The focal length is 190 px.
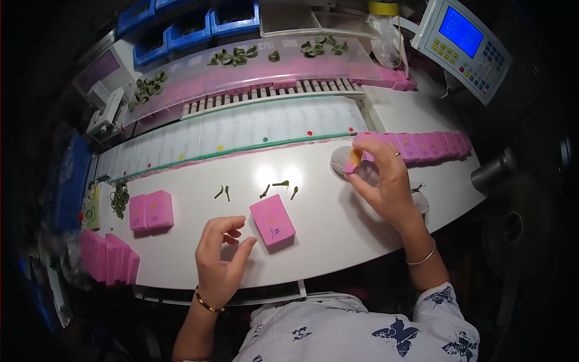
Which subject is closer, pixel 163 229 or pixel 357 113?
pixel 163 229

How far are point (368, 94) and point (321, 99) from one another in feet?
0.501

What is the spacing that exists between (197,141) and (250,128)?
0.123m

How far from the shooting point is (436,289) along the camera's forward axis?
211 millimetres

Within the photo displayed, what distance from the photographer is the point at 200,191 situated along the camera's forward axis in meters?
0.335

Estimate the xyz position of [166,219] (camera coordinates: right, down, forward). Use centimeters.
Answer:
(-24.0, 7.3, 29.1)

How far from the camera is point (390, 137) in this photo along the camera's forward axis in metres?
0.361

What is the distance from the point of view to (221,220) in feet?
0.734

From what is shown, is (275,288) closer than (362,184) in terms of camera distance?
No

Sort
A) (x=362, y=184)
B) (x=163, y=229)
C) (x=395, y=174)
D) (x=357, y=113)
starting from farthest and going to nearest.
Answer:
(x=357, y=113)
(x=163, y=229)
(x=362, y=184)
(x=395, y=174)

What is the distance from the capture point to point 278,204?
0.301 meters

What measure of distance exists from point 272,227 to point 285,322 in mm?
168

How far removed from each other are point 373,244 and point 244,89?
0.453 meters

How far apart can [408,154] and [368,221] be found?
0.179 meters

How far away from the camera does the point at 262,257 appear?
30.1 centimetres

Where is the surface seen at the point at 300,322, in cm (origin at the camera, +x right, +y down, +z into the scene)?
(1.4, 22.7, 23.4)

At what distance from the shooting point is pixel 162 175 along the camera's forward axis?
1.126ft

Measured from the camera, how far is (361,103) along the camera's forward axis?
456mm

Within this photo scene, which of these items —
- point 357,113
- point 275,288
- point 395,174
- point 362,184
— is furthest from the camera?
point 357,113

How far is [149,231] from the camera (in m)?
0.287

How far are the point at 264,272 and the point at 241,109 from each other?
347 mm

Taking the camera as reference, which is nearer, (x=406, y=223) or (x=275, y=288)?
(x=406, y=223)

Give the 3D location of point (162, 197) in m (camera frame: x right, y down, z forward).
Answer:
(-0.250, 0.032, 0.292)
